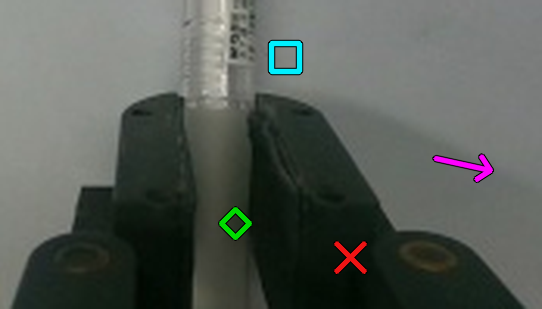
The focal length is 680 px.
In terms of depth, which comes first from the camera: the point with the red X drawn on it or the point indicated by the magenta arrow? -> The point with the red X drawn on it.
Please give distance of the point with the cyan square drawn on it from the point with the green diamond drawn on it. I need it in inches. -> 1.0 inches.
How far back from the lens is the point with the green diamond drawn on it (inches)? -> 3.7 inches.
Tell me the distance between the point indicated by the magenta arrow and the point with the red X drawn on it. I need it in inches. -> 1.7 inches.
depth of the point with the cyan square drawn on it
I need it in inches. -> 3.9 inches.
